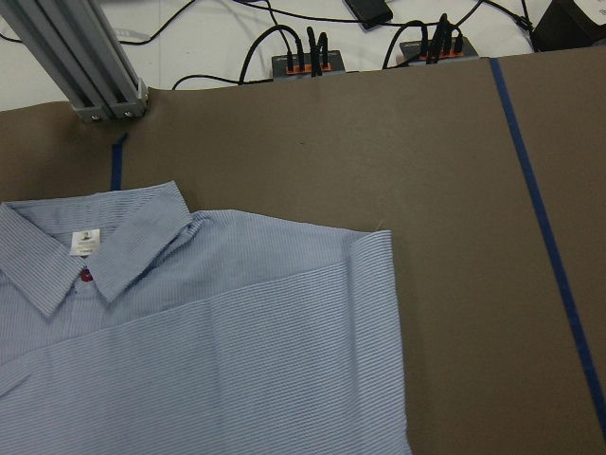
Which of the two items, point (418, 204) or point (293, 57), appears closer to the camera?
point (418, 204)

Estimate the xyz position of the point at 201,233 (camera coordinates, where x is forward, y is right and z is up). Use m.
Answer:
(0.407, -0.096, -0.007)

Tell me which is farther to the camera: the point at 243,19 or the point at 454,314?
the point at 243,19

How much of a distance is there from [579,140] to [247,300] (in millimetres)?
360

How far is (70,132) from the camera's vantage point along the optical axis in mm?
444

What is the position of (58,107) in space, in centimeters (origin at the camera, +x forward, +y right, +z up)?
(45.4, -25.5, 12.3)

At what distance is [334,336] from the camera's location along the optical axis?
371 mm

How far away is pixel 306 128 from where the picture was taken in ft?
1.46

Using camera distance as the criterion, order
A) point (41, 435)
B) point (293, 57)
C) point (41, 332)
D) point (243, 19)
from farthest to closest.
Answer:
point (243, 19) > point (293, 57) > point (41, 332) > point (41, 435)

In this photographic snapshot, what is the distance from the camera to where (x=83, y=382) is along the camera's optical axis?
0.36 meters

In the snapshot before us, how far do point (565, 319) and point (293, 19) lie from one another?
1.685 feet

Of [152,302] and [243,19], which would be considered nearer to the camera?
[152,302]

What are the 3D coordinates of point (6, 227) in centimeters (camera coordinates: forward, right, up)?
(40.9, -27.9, -0.1)

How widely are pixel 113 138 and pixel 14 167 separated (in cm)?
10.0

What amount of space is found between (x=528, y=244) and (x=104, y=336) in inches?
15.08

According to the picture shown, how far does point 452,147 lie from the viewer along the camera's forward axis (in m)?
0.43

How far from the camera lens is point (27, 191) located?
1.391ft

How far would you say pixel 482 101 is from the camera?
0.45 metres

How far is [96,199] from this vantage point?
16.47 inches

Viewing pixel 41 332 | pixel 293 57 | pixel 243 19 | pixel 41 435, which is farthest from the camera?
pixel 243 19

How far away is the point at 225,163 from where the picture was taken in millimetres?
432

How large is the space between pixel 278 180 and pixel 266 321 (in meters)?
0.14

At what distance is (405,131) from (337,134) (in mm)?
69
